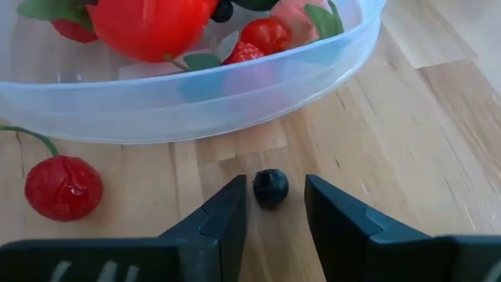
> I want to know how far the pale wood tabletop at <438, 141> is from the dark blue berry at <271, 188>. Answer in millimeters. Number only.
94
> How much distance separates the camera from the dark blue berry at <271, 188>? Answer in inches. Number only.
4.2
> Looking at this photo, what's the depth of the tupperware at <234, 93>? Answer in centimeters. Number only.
8.2
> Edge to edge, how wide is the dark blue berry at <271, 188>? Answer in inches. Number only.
0.6
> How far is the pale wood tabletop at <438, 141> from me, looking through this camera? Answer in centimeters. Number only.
13.1
